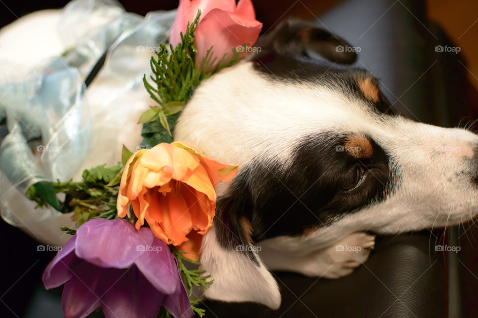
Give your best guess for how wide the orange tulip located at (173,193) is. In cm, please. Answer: Roughly 5.5 centimetres.
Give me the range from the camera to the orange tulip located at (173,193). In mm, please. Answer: Its depth is about 264 millimetres.
